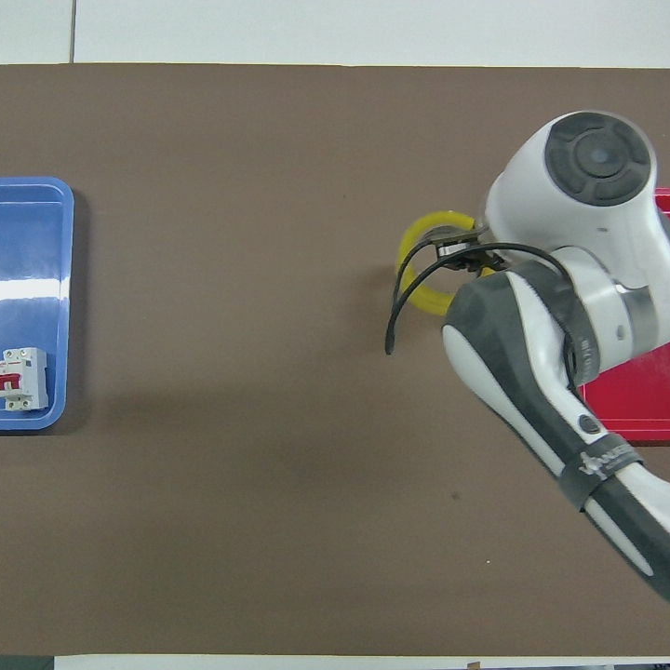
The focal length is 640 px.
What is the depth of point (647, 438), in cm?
82.1
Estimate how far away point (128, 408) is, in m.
0.847
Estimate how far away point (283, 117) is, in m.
0.889
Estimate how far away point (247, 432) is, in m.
0.843
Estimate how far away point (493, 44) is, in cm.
91.2
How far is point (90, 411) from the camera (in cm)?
84.6
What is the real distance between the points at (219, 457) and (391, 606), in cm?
29.3
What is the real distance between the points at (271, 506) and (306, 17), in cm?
68.7
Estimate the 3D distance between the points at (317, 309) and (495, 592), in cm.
43.4
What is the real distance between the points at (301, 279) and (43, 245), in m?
0.353
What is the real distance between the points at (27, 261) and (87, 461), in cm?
28.2
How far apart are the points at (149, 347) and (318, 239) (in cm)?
27.1
